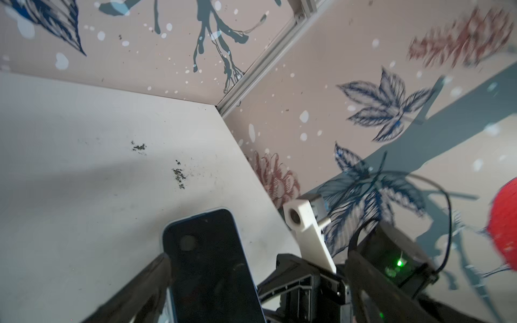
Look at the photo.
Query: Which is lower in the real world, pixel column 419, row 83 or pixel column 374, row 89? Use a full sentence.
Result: Of pixel column 419, row 83 and pixel column 374, row 89, pixel column 374, row 89 is lower.
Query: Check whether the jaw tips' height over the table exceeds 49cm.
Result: no
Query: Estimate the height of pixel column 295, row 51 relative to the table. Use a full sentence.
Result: Pixel column 295, row 51 is 31.6cm above the table.
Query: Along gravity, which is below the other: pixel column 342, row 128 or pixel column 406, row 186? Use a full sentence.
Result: Of pixel column 342, row 128 and pixel column 406, row 186, pixel column 342, row 128 is lower.
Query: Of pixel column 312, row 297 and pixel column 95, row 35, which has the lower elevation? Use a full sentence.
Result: Of pixel column 312, row 297 and pixel column 95, row 35, pixel column 95, row 35 is lower.
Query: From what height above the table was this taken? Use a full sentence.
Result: The camera is 31.0cm above the table.
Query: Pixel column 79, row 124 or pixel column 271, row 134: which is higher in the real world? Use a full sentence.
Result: Of pixel column 79, row 124 and pixel column 271, row 134, pixel column 271, row 134 is higher.
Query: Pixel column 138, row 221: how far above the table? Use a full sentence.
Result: Pixel column 138, row 221 is 0.0cm above the table.
